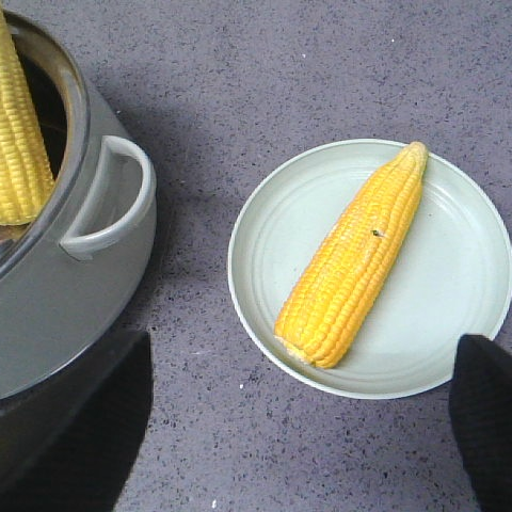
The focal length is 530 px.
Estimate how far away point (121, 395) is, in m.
0.098
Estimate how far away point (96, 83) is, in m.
0.491
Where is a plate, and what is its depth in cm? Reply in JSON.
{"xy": [448, 287], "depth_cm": 37.0}
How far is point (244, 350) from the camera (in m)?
0.370
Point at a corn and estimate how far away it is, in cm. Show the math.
Pixel: (326, 306)
Opposite edges: (328, 233), (390, 267)
Apparent span = √((390 - 328)² + (267 - 233)²) = 71 px
True span ≈ 4.6 cm
Distance = focal length · true span / apparent span = 530 · 4.6 / 71 = 34.3 cm
